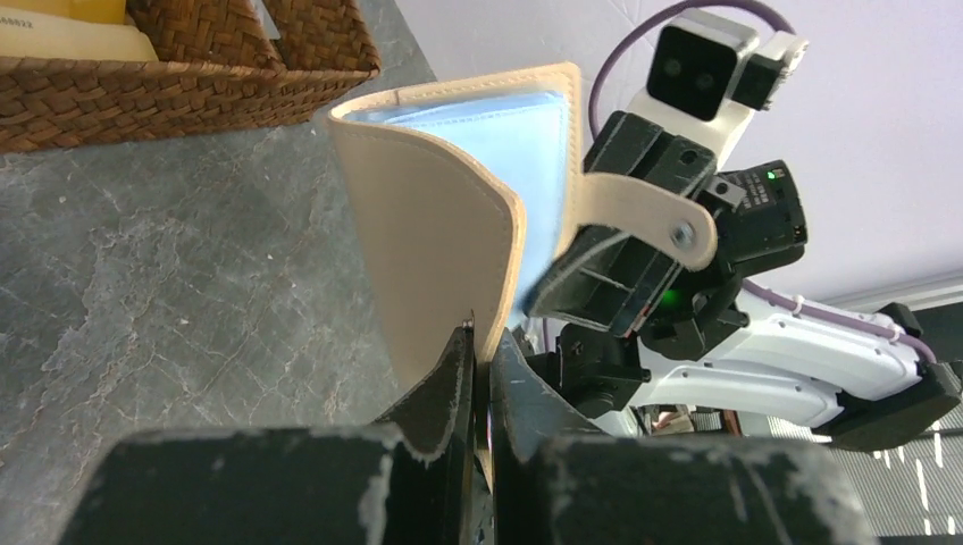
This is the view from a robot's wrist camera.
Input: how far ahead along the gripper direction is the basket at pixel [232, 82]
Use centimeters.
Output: around 14.4 centimetres
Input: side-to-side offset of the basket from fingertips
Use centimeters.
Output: left 12.3 centimetres
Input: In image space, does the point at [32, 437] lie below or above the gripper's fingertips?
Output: below
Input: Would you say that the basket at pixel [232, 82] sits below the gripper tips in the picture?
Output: no
